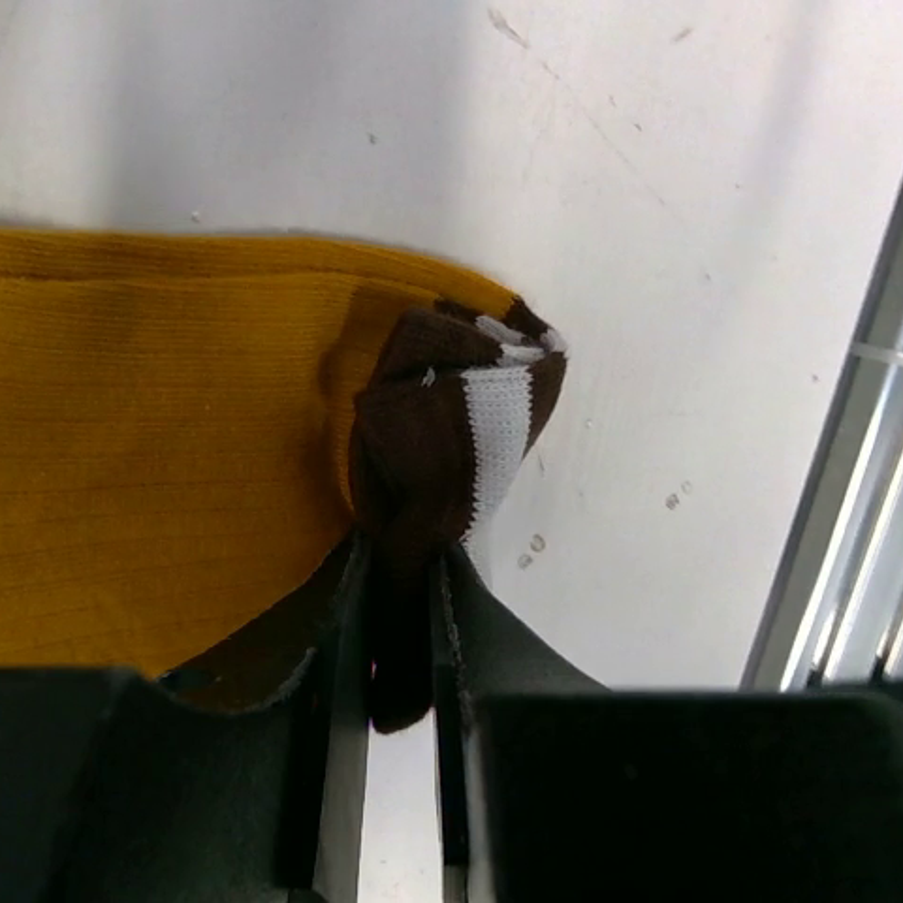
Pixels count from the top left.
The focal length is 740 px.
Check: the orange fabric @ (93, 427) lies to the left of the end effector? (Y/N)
Y
